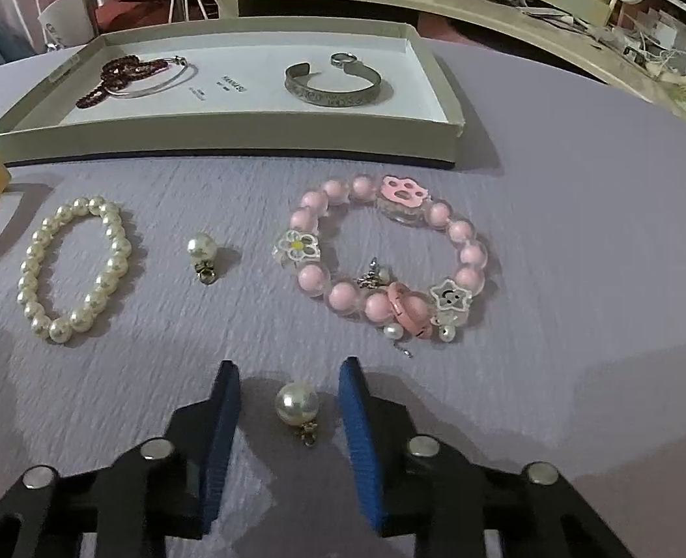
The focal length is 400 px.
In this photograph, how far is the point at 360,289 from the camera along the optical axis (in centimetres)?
14.9

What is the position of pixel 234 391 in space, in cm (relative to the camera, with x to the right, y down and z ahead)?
(-3.0, 3.2, 10.7)

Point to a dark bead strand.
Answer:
(124, 72)

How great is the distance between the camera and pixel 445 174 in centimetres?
20.7

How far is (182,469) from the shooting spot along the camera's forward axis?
7.1 cm

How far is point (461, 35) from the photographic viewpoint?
23.62 inches

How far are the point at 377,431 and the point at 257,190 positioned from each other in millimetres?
135

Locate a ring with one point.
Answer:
(344, 58)

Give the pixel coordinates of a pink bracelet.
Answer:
[389, 256]

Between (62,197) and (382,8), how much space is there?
2.281 ft

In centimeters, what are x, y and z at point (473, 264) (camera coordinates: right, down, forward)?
(5.4, -0.6, 15.9)

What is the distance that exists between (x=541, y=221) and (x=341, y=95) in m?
0.142

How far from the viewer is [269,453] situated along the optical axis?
0.374 ft

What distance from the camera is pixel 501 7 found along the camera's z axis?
0.631 m

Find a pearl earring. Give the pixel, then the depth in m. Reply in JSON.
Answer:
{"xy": [296, 405], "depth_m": 0.119}

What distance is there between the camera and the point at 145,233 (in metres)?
0.165

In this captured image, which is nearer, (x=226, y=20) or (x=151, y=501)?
(x=151, y=501)

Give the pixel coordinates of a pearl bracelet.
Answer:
(76, 267)

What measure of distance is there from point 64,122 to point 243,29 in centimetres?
17.9

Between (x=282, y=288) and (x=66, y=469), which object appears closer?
(x=66, y=469)

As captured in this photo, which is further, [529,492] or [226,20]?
[226,20]

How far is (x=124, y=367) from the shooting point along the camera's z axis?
125mm

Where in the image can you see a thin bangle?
(161,84)
